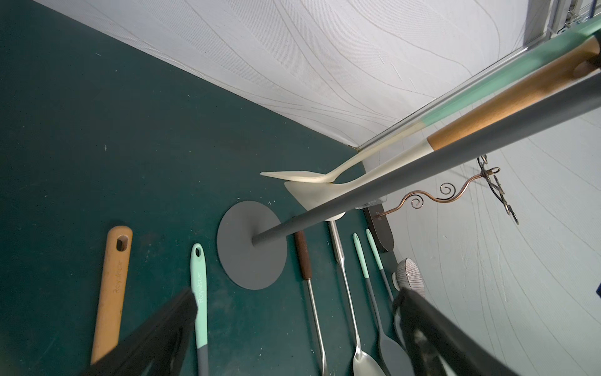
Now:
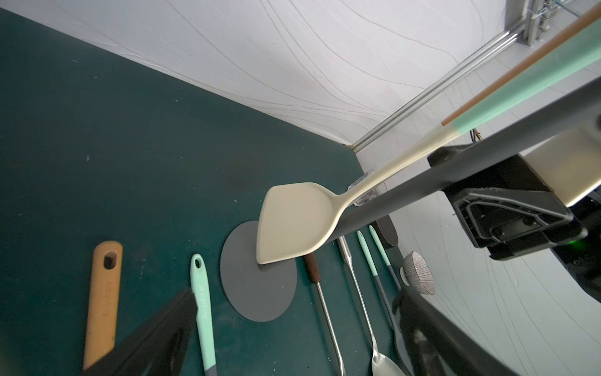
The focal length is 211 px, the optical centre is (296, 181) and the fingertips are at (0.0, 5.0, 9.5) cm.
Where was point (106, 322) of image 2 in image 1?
[115, 297]
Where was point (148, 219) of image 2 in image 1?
[156, 208]
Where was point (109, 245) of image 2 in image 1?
[122, 230]
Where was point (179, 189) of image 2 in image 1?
[186, 182]
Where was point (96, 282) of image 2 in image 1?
[109, 261]
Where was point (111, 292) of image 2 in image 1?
[122, 272]
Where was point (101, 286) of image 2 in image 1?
[113, 266]
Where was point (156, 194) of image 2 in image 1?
[165, 185]
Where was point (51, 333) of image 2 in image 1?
[69, 301]
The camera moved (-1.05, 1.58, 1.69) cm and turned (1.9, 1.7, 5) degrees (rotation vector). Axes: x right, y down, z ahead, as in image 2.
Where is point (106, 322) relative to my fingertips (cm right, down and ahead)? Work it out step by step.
In image 1: (115, 297)
Lens distortion: small
Corrected for the turn = (115, 297) rotated by (-1.9, -1.7, -5) degrees = (112, 326)
Parallax in x = 112 - 106 = 6 px, too small to triangulate
Depth: about 18.5 cm
Right of the camera: about -16.8 cm
Down from the camera: about 11.7 cm
Offset = (right, down, depth) - fingertips = (-16.8, 11.7, 18.5) - (0.0, 5.0, 9.5) = (-16.8, 6.7, 9.0) cm
Would closing now pinch that exact spot? no
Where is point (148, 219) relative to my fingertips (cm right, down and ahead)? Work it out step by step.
In image 1: (156, 208)
Lens distortion: small
Corrected for the turn = (156, 208) rotated by (-1.9, -1.7, -5) degrees = (149, 228)
Parallax in y = 228 - 219 = 9 px, too small to triangulate
Depth: about 25.4 cm
Right of the camera: about -17.9 cm
Down from the camera: about 4.3 cm
Offset = (right, down, depth) - fingertips = (-17.9, 4.3, 25.4) - (0.0, 5.0, 9.5) = (-17.9, -0.7, 15.9) cm
Would closing now pinch that exact spot? no
